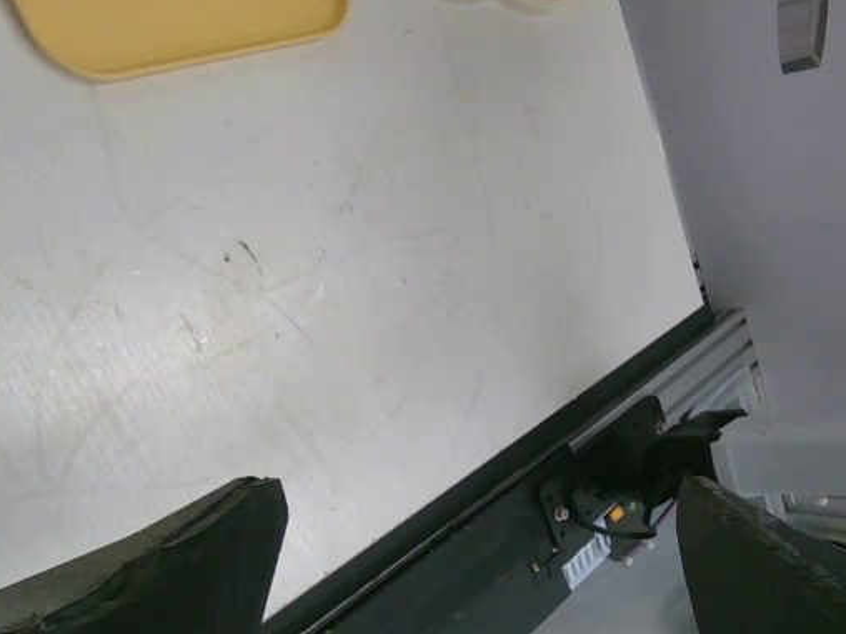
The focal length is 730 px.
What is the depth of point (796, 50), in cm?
69.7
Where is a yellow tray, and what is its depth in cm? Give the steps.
Location: (112, 37)
Opposite edges: (32, 38), (322, 38)
Apparent span = 322 - 32 = 290 px
Real span ~ 18.6 cm
Depth = focal length * real span / apparent span = 730 * 18.6 / 290 = 46.8 cm
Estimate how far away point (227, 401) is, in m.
0.482
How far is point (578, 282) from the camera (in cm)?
69.9
